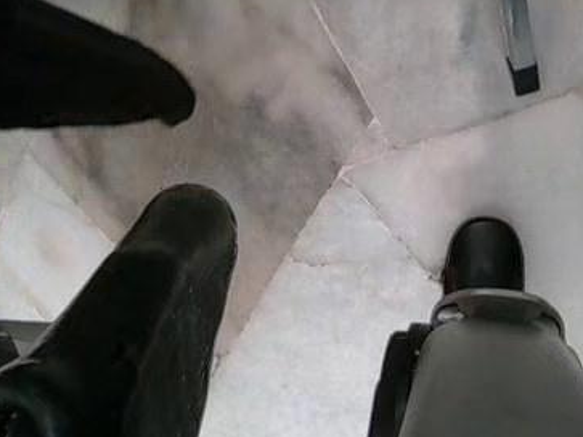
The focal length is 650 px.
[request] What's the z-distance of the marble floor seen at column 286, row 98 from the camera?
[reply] The depth of the marble floor seen at column 286, row 98 is 65.3 centimeters.
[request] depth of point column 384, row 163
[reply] The depth of point column 384, row 163 is 63.2 centimeters.
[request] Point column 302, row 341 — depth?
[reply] Point column 302, row 341 has a depth from the camera of 67.5 centimeters.
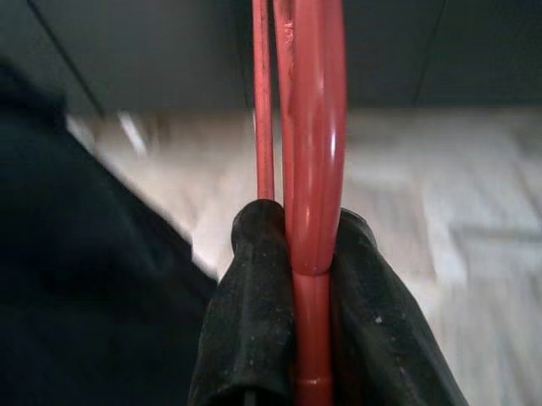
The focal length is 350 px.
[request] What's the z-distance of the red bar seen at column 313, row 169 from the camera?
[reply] The depth of the red bar seen at column 313, row 169 is 5.9 centimeters.
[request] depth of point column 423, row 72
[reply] The depth of point column 423, row 72 is 68.8 centimeters.
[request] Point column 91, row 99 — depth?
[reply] Point column 91, row 99 has a depth from the camera of 82.8 centimeters.
